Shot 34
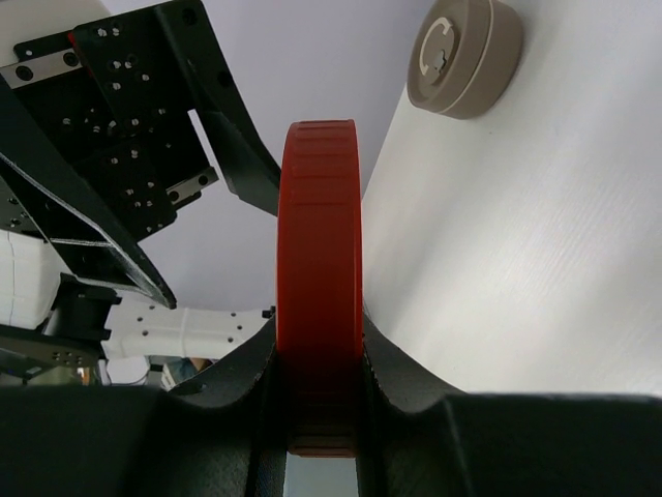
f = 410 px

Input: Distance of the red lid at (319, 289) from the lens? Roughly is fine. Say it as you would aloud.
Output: ten centimetres
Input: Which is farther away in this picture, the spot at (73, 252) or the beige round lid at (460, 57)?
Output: the beige round lid at (460, 57)
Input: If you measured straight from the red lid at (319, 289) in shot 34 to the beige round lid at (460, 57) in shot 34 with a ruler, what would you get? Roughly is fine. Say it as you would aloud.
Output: thirty-five centimetres
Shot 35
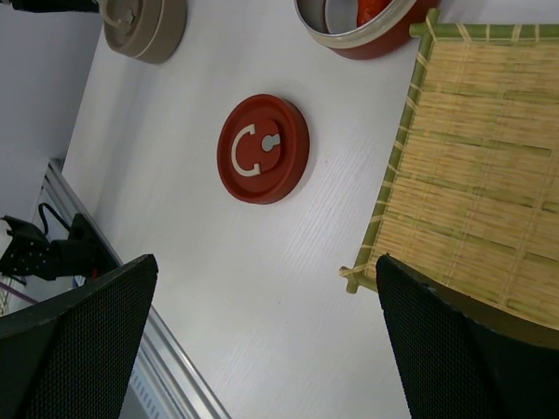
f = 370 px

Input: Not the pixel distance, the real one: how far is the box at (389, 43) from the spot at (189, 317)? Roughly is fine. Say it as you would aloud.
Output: thirty-nine centimetres
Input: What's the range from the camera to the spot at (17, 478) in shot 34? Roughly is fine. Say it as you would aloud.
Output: three centimetres
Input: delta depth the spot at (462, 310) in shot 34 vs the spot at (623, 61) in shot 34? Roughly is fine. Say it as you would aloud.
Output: twelve centimetres
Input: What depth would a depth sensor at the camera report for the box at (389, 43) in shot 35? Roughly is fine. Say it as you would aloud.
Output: thirty centimetres
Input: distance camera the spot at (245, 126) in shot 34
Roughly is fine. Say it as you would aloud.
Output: twenty centimetres
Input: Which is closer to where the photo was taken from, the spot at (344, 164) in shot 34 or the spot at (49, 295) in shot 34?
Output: the spot at (344, 164) in shot 34
